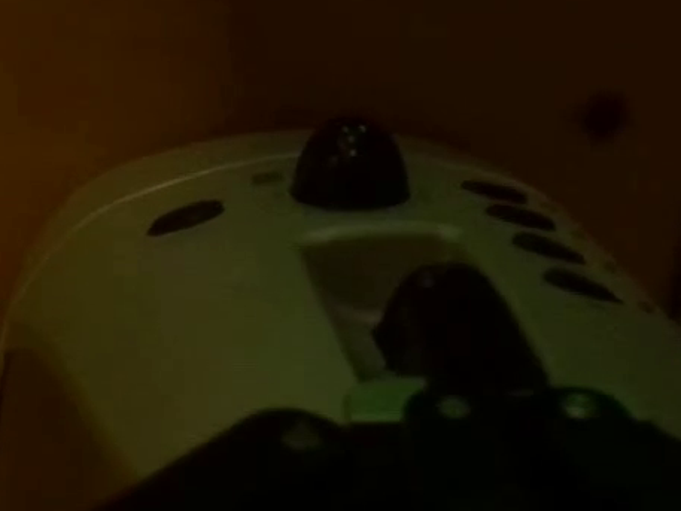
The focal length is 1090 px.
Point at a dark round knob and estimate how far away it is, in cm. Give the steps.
Pixel: (352, 167)
Endpoints: (297, 163), (404, 163)
Size in pixels = 404 - 297 = 107 px
Physical size: about 2.4 cm
Depth = focal length * physical size / size in pixels = 1090 * 2.4 / 107 = 24.4 cm
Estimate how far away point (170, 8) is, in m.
0.28
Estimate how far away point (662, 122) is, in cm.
32.1
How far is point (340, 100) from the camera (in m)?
0.30
